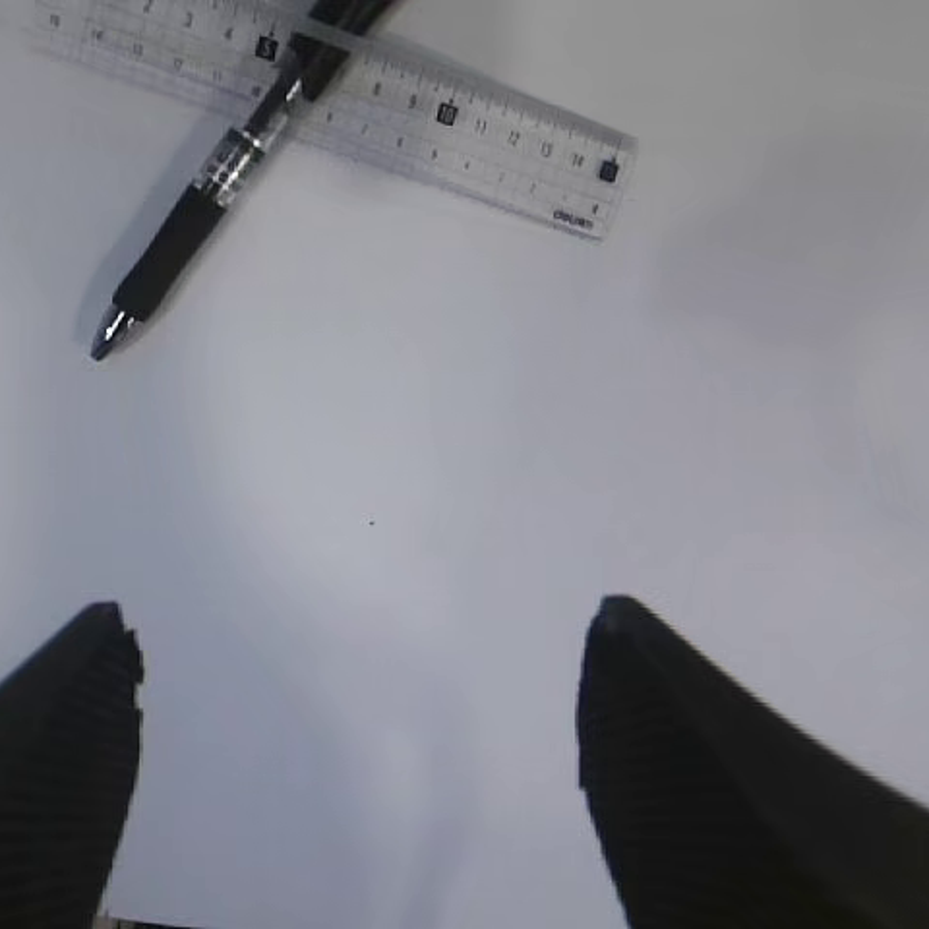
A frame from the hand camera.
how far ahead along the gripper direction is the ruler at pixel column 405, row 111 Roughly 16.8cm.
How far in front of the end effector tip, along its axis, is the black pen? Roughly 16.6cm.
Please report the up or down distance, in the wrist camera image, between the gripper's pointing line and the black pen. 5.7cm up.
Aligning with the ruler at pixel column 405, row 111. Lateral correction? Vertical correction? 1.7cm to the right, 4.5cm up.
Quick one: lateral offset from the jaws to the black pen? 0.8cm to the left.
